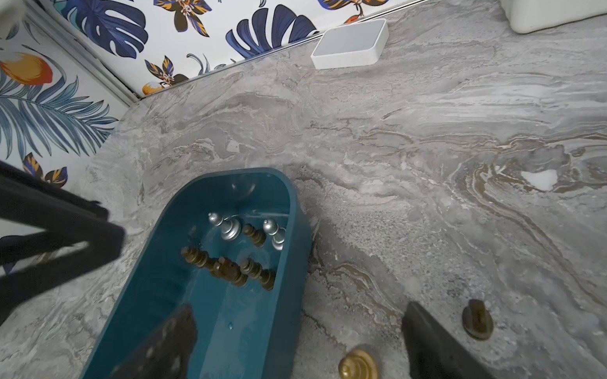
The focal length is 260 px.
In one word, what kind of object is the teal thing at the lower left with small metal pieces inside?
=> Bin
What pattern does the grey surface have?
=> Swirling marble-like veins
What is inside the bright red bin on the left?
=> The bin is teal, holding small metal pieces.
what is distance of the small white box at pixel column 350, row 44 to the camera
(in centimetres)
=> I'd estimate 37.5cm.
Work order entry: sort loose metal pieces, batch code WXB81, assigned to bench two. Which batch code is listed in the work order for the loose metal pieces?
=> The batch code listed is WXB81.
